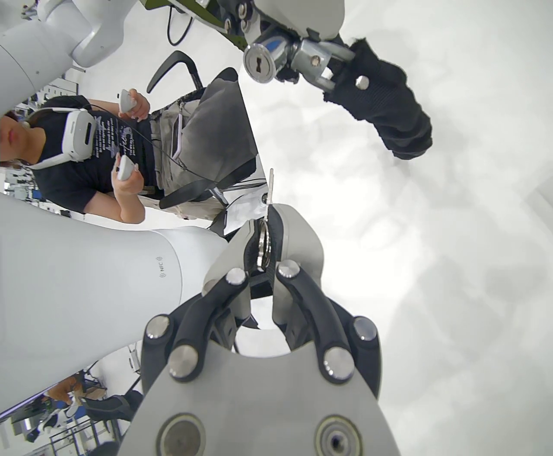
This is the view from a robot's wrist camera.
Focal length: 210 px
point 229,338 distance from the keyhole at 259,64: 12.7cm
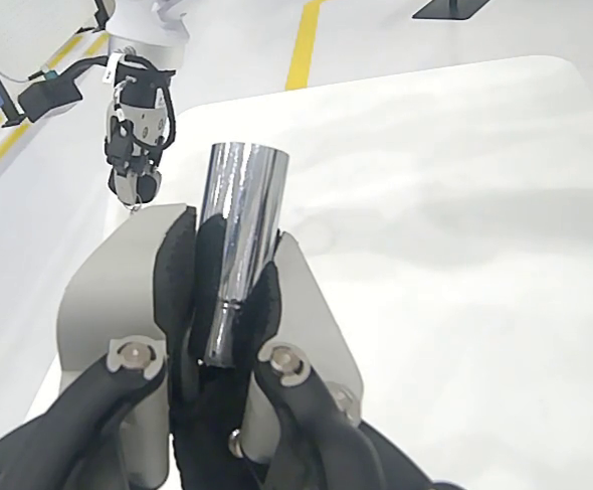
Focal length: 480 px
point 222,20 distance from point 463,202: 303.7cm
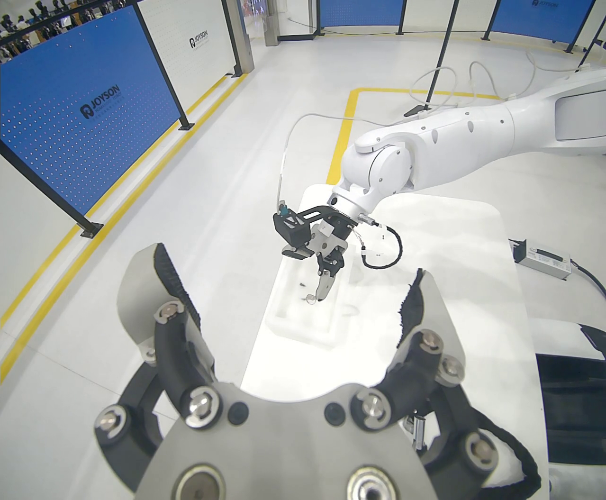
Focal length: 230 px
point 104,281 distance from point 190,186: 95.0cm
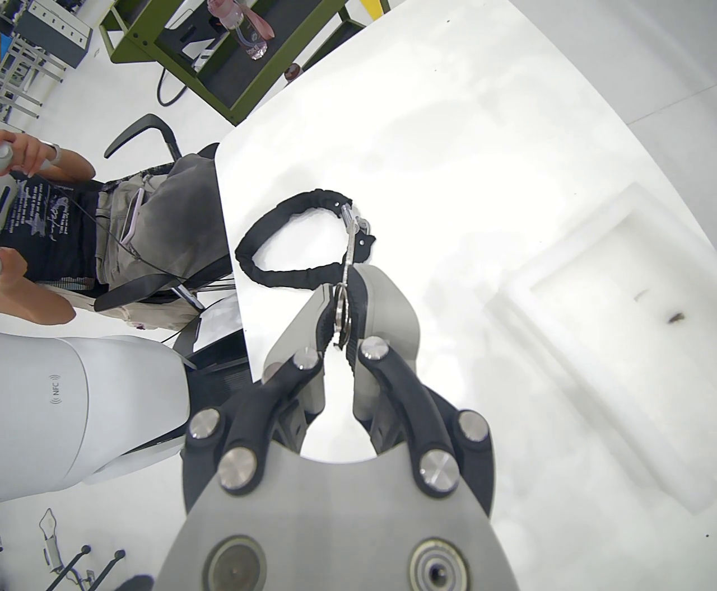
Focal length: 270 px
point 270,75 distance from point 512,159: 82.5cm
